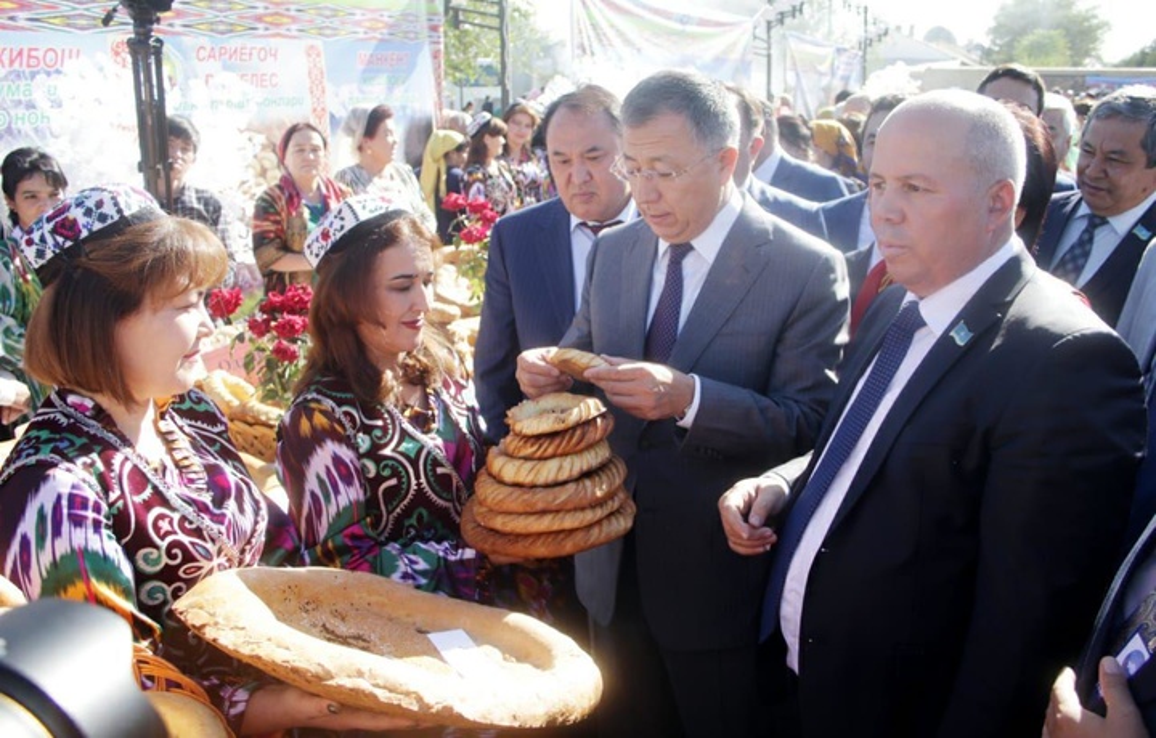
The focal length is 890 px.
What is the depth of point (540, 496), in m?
2.123
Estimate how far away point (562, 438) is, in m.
2.166
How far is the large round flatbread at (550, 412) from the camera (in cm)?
220.1
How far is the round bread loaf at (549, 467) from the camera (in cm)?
213.9
